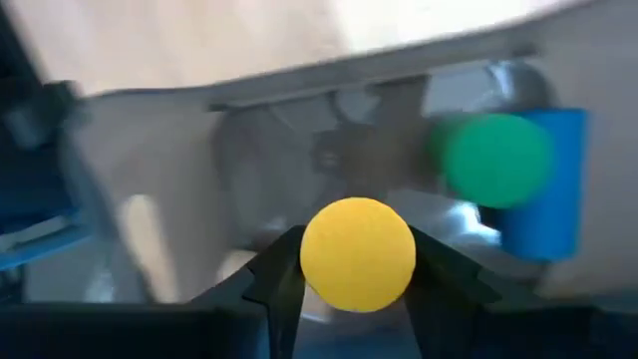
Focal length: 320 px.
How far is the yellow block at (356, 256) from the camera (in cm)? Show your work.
Actual span ≈ 2.7 cm
Edge pixels: (319, 294), (398, 215)
Span in pixels = sqrt((398 - 319)^2 + (294 - 215)^2) = 112 px
Distance from the camera = focal length * actual span / span in pixels = 320 * 2.7 / 112 = 7.7 cm
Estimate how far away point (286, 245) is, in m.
0.086
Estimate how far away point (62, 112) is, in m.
0.203
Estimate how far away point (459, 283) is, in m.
0.066
